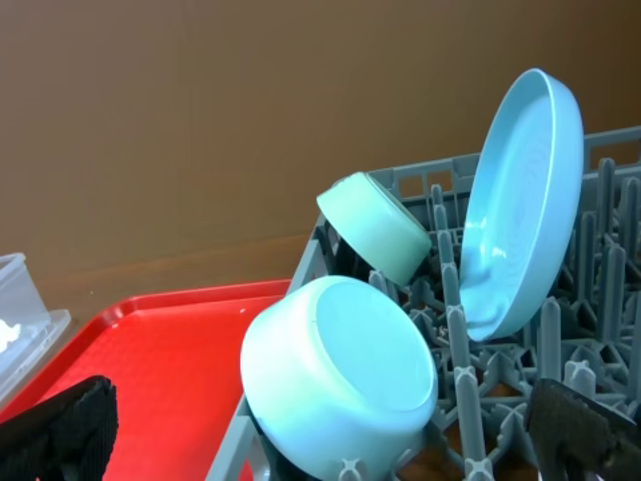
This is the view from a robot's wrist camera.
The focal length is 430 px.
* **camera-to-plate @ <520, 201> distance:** 0.333 m.
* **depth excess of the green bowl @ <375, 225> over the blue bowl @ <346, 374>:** 0.149 m.
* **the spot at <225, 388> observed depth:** 0.382 m.
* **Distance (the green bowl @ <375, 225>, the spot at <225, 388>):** 0.194 m.
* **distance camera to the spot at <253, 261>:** 0.609 m.
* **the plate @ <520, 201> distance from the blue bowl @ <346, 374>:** 0.210 m.
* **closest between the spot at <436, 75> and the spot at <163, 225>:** The spot at <436, 75>.
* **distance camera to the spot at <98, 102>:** 0.604 m.
